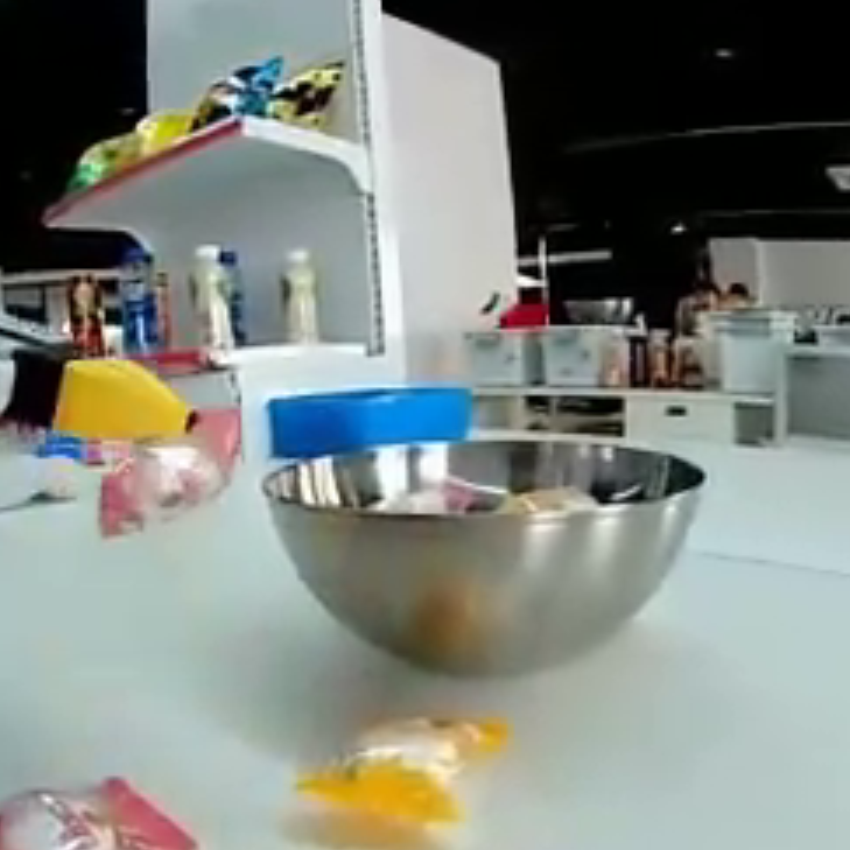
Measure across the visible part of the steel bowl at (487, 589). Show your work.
Actual span ≈ 15.1 cm
Opposite edges: (292, 556), (673, 556)
Apparent span = 673 - 292 = 381 px
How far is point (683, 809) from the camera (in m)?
0.209
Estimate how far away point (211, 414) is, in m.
0.272
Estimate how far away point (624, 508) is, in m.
0.241
